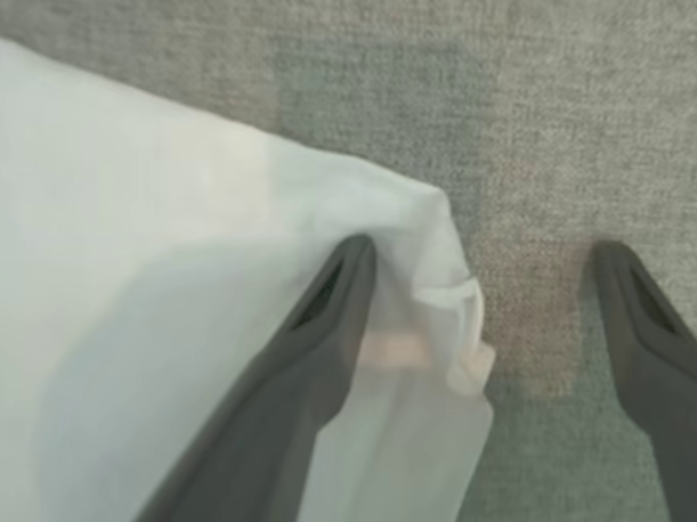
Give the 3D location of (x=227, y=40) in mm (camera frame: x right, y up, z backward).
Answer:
(-19, 34, -89)

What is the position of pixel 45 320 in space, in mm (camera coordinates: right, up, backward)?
(-47, -9, -99)

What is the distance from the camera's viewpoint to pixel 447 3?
84 mm

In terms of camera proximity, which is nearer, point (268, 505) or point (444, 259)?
point (268, 505)

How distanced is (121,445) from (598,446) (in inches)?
3.22

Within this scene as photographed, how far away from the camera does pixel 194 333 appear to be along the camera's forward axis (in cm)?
9.8

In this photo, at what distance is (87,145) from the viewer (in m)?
0.09

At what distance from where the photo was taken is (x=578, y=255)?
0.299 ft

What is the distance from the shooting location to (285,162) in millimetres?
91

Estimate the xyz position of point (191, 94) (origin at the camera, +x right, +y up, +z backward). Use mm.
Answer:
(-24, 26, -91)

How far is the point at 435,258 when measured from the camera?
0.09 metres

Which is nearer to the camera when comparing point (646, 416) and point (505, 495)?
point (646, 416)

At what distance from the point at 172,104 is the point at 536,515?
0.10m

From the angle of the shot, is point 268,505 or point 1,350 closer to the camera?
point 268,505

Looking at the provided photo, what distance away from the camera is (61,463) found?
0.341 feet

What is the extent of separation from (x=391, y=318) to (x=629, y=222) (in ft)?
0.14

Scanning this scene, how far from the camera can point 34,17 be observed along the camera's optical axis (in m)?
0.09

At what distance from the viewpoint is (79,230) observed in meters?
0.10

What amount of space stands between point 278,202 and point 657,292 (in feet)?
0.20

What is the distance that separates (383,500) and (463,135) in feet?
0.22

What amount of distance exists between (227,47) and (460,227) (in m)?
0.05
